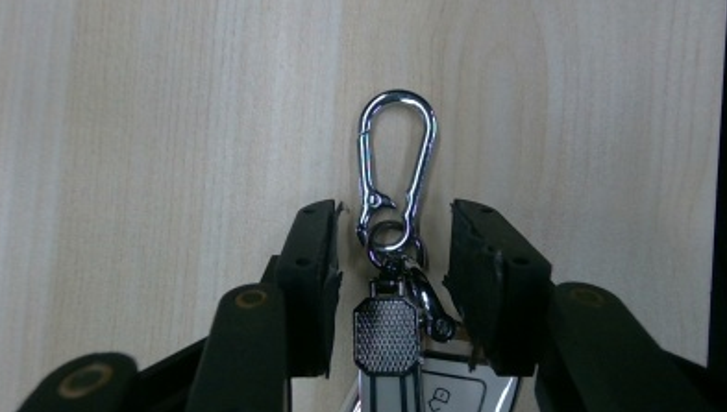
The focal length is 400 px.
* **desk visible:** true
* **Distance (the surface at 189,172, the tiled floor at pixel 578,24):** not in this picture
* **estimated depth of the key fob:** 0.09 meters
